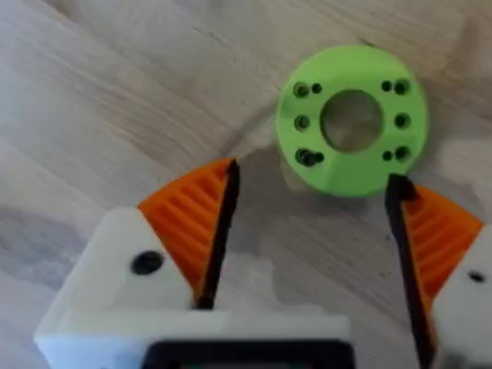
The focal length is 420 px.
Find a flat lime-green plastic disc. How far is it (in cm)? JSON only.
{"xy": [354, 65], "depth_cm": 23.8}
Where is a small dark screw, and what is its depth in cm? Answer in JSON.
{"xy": [304, 159], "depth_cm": 24.8}
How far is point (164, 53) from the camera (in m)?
0.26
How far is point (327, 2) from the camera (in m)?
0.25
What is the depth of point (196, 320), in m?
0.12
